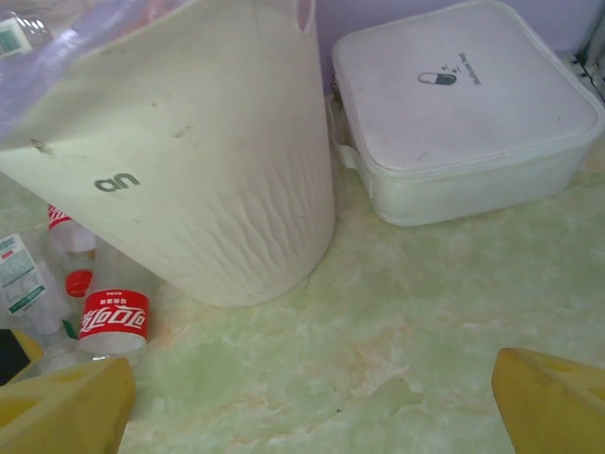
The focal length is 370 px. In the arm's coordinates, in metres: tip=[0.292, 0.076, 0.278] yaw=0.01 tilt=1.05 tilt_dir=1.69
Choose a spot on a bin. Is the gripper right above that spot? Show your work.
Bin: at (189, 161)
Spot straight below the gripper: (375, 447)
Offset right in the image ≈ -0.072 m
Offset up in the image ≈ 0.121 m
Image right, in the arm's axes = (cos(yaw), sin(yaw)) = (cos(0.01), sin(0.01)) = (1.000, 0.010)
Image up, in the arm's axes = (-sin(yaw), cos(yaw)) = (-0.010, 1.000)
Move = offset right × image right + offset up × image up = -0.072 × (1.000, 0.010) + 0.121 × (-0.010, 1.000) = (-0.073, 0.120) m
Goal = tip + move = (0.292, 0.076) + (-0.073, 0.120) = (0.219, 0.196) m
Distance to move = √((-0.073)² + 0.120²) = 0.140 m
Lined up (within 0.02 m)? 0.140 ≥ 0.02, so no
